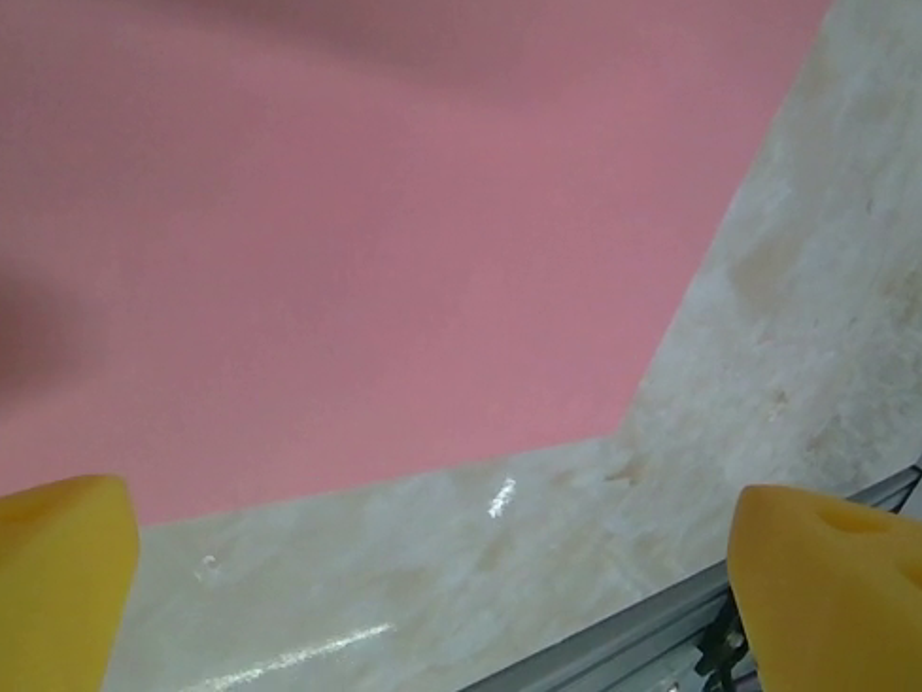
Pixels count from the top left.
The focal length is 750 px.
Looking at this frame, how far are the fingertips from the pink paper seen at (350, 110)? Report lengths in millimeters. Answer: 62 mm
